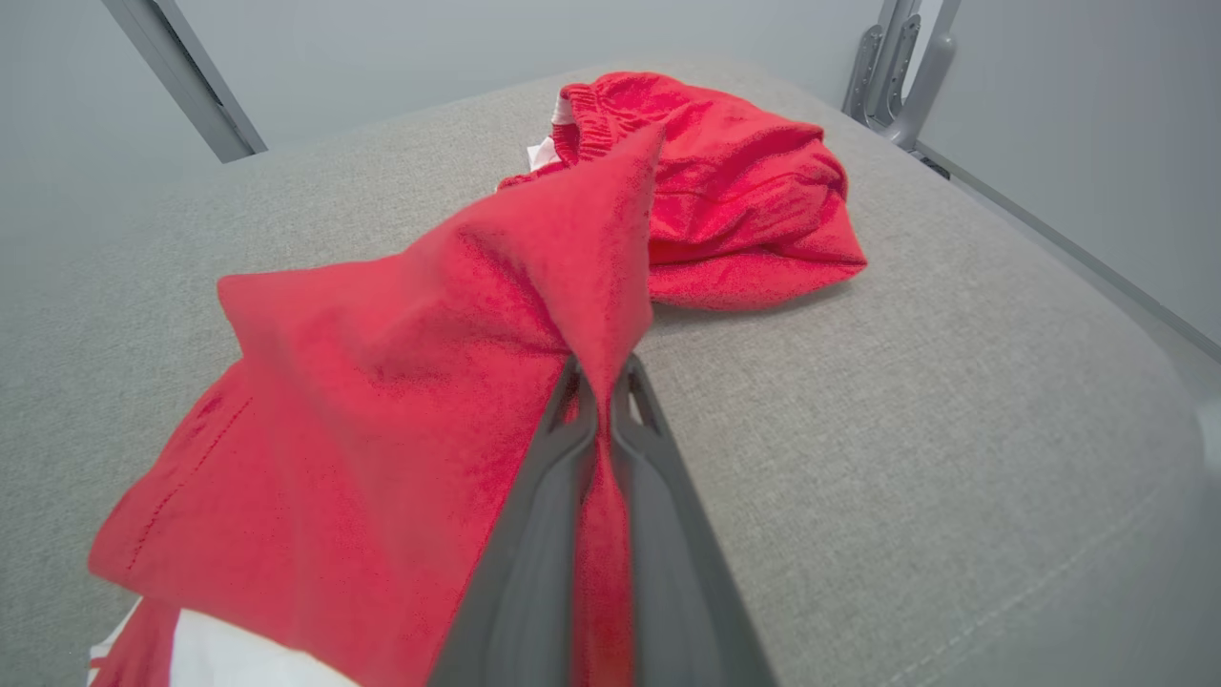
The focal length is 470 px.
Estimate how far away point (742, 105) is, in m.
0.24
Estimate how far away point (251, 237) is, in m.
0.28
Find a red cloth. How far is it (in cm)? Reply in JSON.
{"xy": [299, 526], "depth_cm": 15.1}
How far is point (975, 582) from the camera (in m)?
0.15
